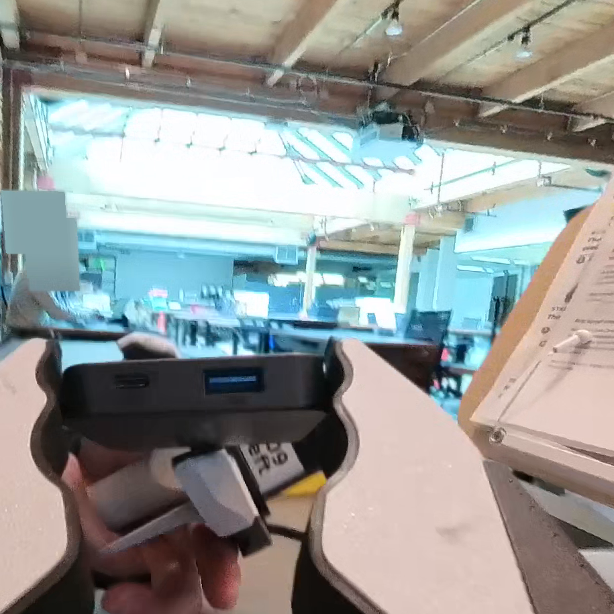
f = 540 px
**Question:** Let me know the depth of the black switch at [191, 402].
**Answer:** 11.1 centimetres

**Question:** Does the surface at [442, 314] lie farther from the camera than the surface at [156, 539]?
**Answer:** Yes

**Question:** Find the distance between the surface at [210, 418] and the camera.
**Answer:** 11.3 centimetres

